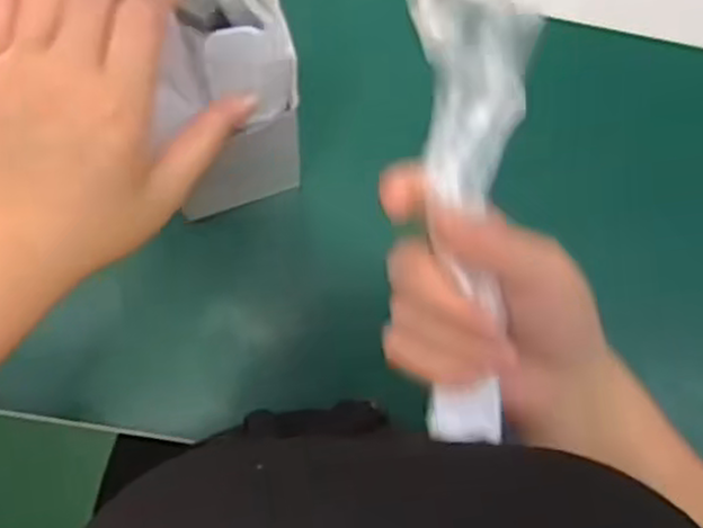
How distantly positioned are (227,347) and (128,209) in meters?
0.21

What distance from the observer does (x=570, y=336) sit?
1.102 feet

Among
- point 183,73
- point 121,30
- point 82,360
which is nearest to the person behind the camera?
point 121,30

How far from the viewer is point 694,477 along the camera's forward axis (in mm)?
356

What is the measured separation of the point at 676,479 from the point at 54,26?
0.30m

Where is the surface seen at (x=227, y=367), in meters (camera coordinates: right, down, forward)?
(-0.074, 0.062, 0.515)

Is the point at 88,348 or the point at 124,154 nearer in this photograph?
the point at 124,154

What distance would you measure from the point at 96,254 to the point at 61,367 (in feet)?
0.66

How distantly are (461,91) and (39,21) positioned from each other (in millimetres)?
147

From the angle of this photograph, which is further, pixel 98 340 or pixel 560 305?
pixel 98 340

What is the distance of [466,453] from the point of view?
281mm

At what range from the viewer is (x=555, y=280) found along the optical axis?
0.33m

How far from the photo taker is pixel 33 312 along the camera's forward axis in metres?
0.32

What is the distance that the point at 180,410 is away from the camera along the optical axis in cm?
51.1

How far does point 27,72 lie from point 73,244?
0.06 m

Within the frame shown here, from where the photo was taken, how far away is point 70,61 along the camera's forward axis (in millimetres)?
307

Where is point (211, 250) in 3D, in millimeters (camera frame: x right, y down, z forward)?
(-84, -7, 524)

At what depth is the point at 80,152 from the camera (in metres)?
0.31

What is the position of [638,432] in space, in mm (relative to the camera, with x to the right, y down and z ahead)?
(119, 70, 351)

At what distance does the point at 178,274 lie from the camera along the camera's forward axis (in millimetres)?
519

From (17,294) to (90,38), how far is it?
0.304 feet

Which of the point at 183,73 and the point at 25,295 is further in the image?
the point at 183,73

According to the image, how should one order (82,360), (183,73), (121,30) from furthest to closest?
(82,360), (183,73), (121,30)
